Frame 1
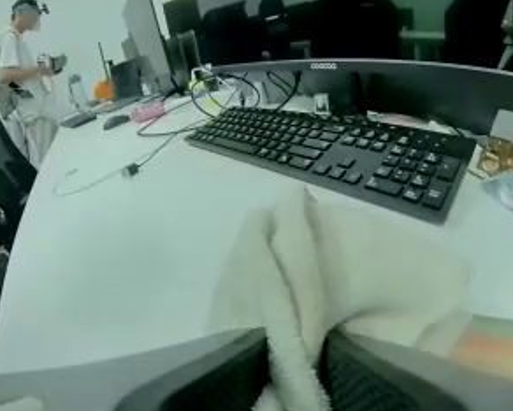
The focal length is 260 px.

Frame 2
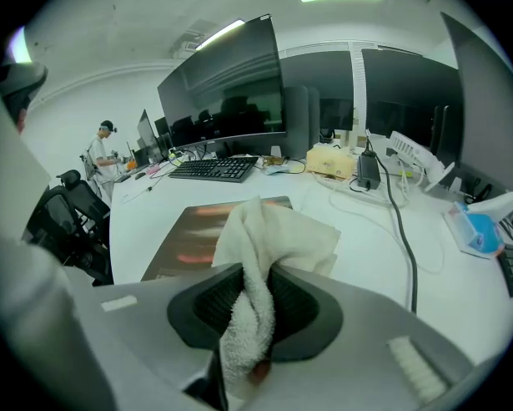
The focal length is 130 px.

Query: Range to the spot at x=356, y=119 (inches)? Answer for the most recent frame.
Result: 14.3 inches
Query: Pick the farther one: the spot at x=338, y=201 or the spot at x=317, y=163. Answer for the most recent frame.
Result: the spot at x=317, y=163
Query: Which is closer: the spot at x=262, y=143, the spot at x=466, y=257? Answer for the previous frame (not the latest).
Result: the spot at x=466, y=257
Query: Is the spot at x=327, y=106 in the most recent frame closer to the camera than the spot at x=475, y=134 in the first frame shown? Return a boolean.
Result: false
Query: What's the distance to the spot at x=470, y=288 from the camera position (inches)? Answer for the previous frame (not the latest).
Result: 4.8 inches
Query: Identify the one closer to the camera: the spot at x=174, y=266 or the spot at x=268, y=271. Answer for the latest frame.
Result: the spot at x=268, y=271
